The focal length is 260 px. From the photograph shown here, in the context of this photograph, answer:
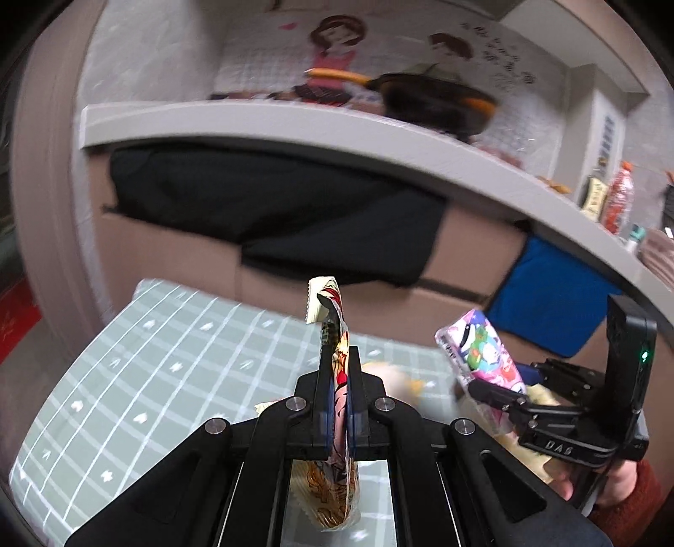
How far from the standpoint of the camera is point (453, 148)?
272 millimetres

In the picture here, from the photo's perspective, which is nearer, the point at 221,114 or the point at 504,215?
the point at 221,114

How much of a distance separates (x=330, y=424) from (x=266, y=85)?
3.395 feet

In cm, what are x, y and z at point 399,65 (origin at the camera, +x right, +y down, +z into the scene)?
(20.7, -74.1, 62.5)

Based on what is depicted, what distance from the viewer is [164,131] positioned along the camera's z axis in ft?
0.982

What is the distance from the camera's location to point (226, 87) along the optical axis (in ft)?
2.357

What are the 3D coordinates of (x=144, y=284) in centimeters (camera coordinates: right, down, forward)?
(-41.7, 0.1, 44.5)

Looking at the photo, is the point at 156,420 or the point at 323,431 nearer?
the point at 323,431

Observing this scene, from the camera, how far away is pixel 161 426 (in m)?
0.219

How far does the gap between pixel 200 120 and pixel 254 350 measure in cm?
36.2

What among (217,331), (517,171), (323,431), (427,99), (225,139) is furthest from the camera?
(427,99)

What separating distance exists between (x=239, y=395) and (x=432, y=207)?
36.0cm

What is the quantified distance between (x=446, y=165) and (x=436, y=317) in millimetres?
256

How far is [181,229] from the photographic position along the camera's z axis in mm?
407

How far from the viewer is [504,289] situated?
36.9cm

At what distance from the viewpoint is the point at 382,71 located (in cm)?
64.7

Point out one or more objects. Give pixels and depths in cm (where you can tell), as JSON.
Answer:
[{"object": "red-brown sleeve", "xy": [632, 505]}, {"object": "green grid cloth", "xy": [169, 370], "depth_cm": 28.7}, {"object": "dark pan", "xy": [438, 105], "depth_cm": 41.9}]

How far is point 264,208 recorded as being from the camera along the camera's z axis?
351 millimetres
